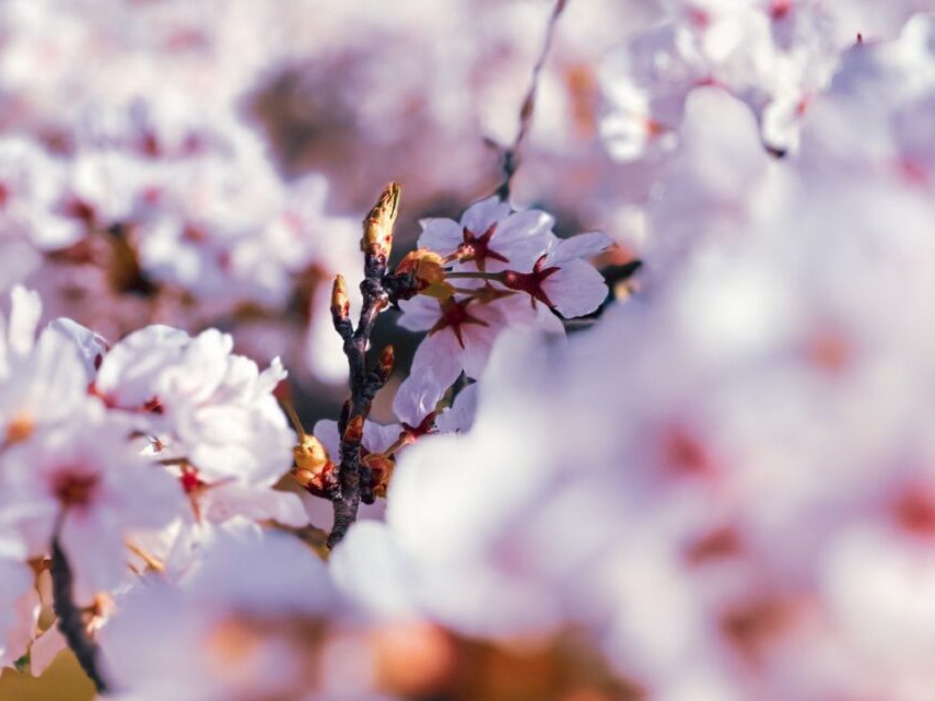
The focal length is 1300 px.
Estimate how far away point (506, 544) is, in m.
0.141
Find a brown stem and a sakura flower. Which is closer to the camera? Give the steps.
Brown stem: at (358, 362), depth ≈ 23.3 cm
Sakura flower: at (89, 494), depth ≈ 19.1 cm
Comparison: 19.1 < 23.3
Closer to the camera: sakura flower
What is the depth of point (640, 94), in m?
0.308
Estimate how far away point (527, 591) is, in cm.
14.0
